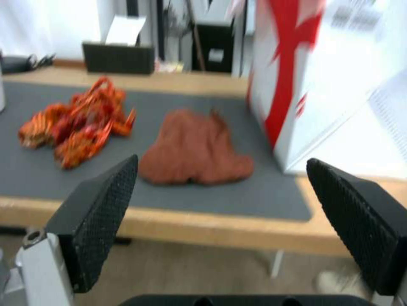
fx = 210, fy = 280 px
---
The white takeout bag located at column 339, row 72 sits 26.8 centimeters from the camera.
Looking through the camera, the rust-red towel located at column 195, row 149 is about 30.6 centimeters away.
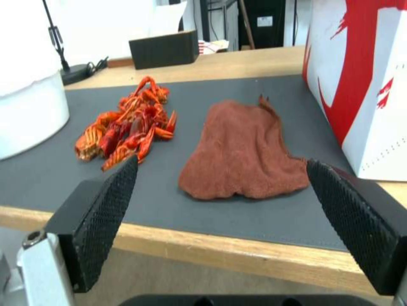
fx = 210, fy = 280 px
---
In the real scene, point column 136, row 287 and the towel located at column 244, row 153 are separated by 101.8 centimeters, point to point.
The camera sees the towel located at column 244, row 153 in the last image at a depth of 27.0 centimeters.
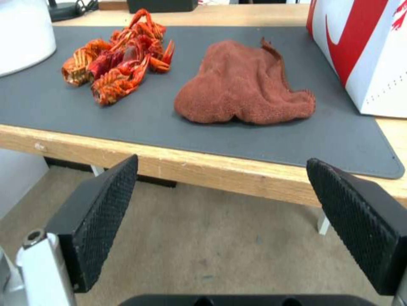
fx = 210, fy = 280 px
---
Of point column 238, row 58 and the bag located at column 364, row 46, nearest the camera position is the bag located at column 364, row 46.
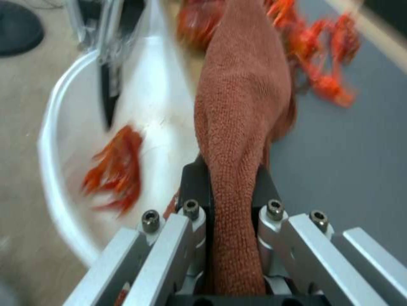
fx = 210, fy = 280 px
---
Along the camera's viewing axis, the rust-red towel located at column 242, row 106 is 11.3 centimeters out.
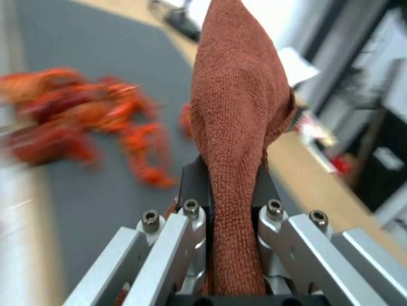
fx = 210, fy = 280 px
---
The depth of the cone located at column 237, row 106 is 11.3 centimeters.
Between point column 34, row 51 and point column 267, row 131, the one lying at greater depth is point column 34, row 51.
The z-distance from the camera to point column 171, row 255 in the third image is 101.0 centimeters.
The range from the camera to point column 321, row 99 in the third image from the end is 26.7 centimeters.
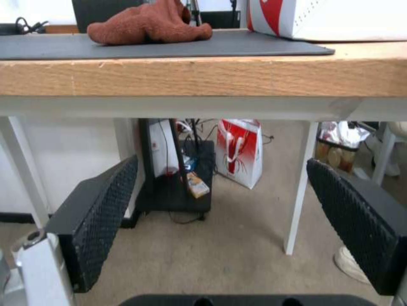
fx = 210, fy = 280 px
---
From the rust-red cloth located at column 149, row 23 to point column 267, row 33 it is 19.5 centimeters.
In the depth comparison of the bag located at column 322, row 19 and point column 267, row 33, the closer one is the bag located at column 322, row 19.
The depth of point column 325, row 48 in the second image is 30.7 centimeters.
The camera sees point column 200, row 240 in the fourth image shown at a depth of 8.7 centimeters.
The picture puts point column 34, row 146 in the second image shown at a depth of 42.2 centimeters.
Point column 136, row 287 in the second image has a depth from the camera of 105.3 centimeters.
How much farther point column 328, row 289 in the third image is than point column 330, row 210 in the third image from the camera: 76.8 centimeters.
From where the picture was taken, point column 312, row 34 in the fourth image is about 23.2 centimeters away.
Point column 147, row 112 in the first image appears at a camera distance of 48.6 centimeters.
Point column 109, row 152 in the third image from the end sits 24.8 centimeters from the camera.
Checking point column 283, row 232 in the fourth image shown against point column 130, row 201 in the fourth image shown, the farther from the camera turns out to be point column 130, row 201 in the fourth image shown.
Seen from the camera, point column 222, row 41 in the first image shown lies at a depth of 272.1 centimeters.
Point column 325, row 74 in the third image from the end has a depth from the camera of 23.6 centimeters.
